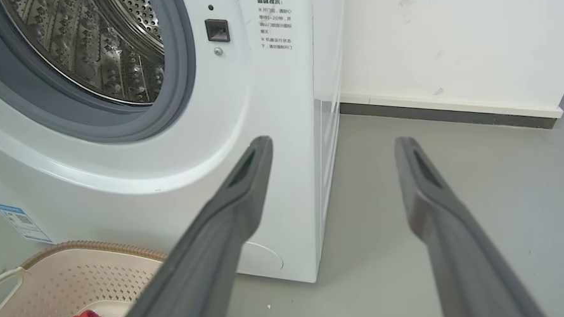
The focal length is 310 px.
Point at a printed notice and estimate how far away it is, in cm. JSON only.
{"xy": [275, 33], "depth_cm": 29.1}
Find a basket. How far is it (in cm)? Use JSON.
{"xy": [84, 276], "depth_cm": 51.2}
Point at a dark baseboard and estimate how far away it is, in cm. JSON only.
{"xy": [348, 108], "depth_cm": 104.1}
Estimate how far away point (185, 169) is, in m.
0.443
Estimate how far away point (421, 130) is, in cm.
98.2
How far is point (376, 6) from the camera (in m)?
0.839
